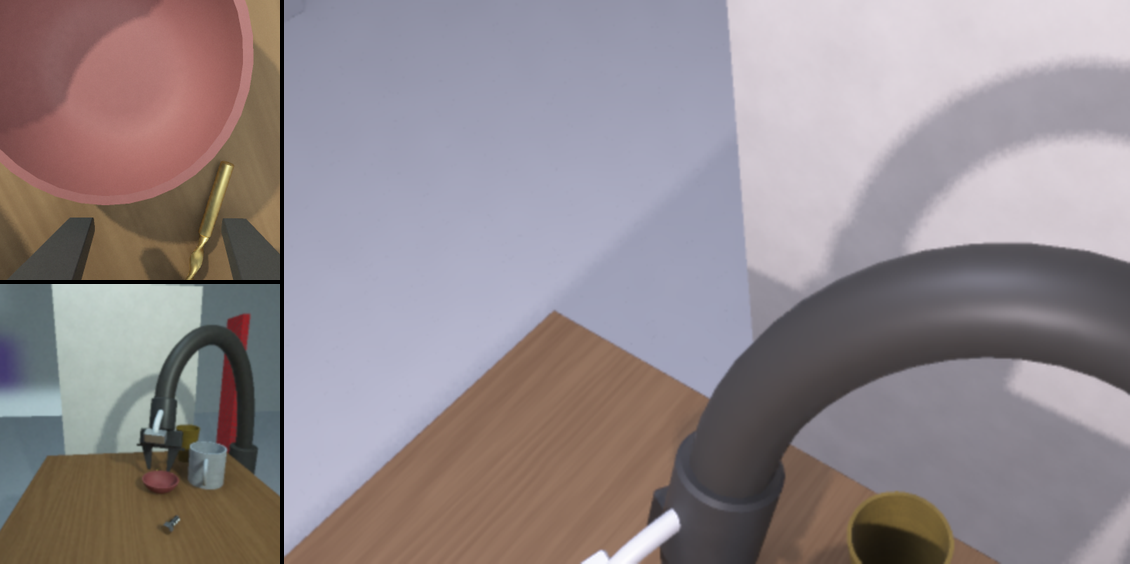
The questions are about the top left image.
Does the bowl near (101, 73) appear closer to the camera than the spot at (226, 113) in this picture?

No.

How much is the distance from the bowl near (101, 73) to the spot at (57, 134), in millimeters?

I'd say 27 millimeters.

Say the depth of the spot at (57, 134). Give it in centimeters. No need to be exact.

11 centimeters or so.

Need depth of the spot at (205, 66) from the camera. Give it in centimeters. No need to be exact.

I'd say 10 centimeters.

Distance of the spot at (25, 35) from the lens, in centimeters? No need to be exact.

The spot at (25, 35) sits about 11 centimeters away.

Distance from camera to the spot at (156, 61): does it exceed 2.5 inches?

Yes.

